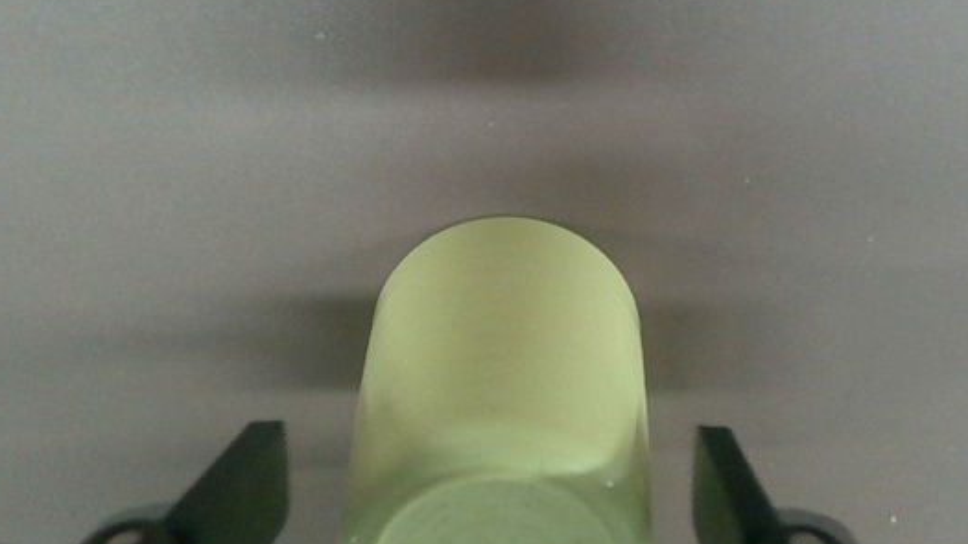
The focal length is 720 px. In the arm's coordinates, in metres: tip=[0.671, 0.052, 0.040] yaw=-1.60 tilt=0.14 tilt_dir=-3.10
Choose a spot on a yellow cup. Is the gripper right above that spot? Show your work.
Yellow cup: at (500, 463)
Where the gripper would land: (497, 445)
Offset right in the picture ≈ 0.002 m
Offset up in the picture ≈ 0.024 m (measured parallel to the ground, though from here the point appears below the landing spot)
Picture right, in the arm's axes = (cos(yaw), sin(yaw)) = (cos(-1.60), sin(-1.60)) = (-0.029, -1.000)
Picture up, in the arm's axes = (-sin(yaw), cos(yaw)) = (1.000, -0.029)
Move = offset right * picture right + offset up * picture up = 0.002 * (-0.029, -1.000) + 0.024 * (1.000, -0.029) = (0.024, -0.003) m
New position = tip + move = (0.671, 0.052) + (0.024, -0.003) = (0.695, 0.049) m
Distance to move = sqrt(0.024^2 + (-0.003)^2) = 0.024 m
Lined up (within 0.02 m)? 0.024 >= 0.02, so no
